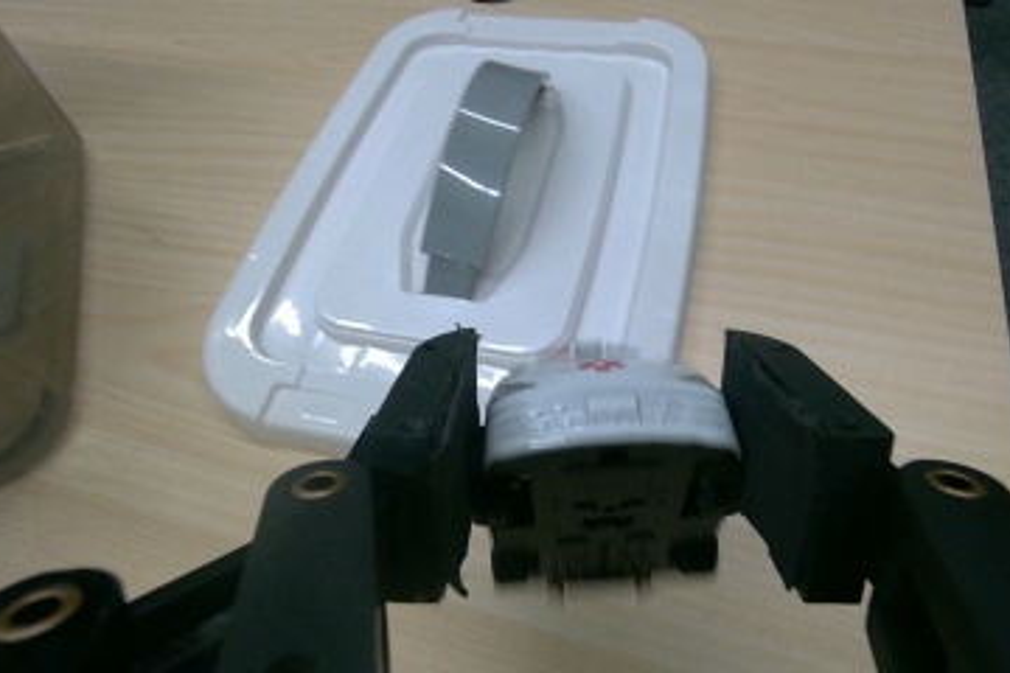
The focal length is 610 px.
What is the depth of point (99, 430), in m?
0.218
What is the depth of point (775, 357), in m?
0.091
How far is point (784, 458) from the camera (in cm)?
7.9
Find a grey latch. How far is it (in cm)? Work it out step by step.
Position in the image: (503, 91)
Endpoints: (435, 292), (510, 69)
Span in the image = √((510 - 435)² + (292 - 69)²) = 235 px
Real span ≈ 9.3 cm
Depth = focal length × real span / span in the image = 610 × 9.3 / 235 = 24.1 cm
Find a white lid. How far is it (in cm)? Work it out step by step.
Position in the image: (324, 315)
Endpoints: (264, 226), (690, 245)
Span in the image = √((690 - 264)² + (245 - 226)²) = 426 px
Real span ≈ 17.1 cm
Depth = focal length × real span / span in the image = 610 × 17.1 / 426 = 24.5 cm
